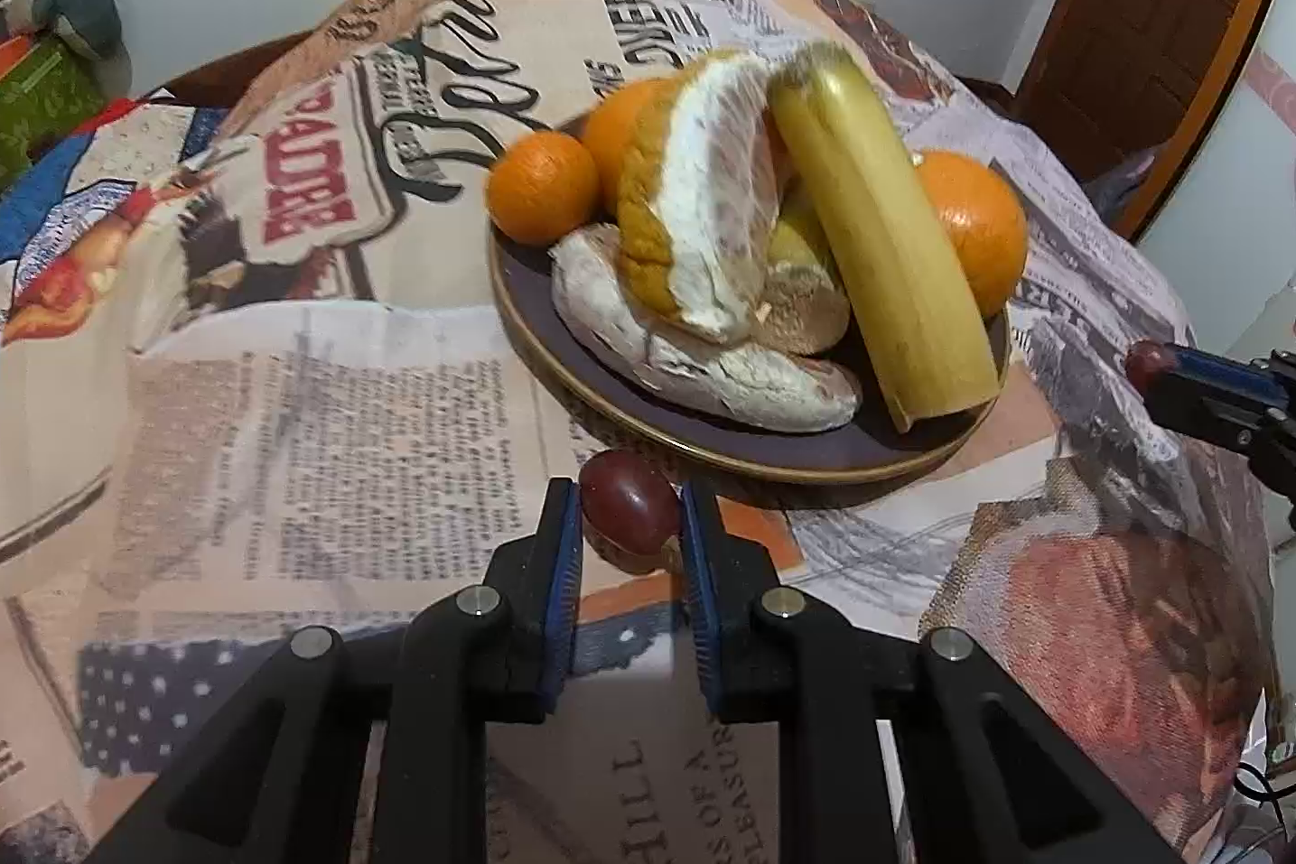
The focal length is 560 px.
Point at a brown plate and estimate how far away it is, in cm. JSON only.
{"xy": [861, 451], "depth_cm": 14.2}
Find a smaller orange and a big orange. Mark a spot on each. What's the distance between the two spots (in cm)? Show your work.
Smaller orange: at (545, 179), depth ≈ 16.0 cm
Big orange: at (982, 215), depth ≈ 15.0 cm
Difference across the image ≈ 13.9 cm
Depth difference = 16.0 - 15.0 = 1.0 cm
Straight-line distance = √(difference across the image² + depth difference²) = √(13.9² + 1.0²) = 13.9 cm
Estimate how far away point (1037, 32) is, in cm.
147.3
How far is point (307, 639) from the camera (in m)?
0.06
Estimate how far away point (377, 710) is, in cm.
6.4
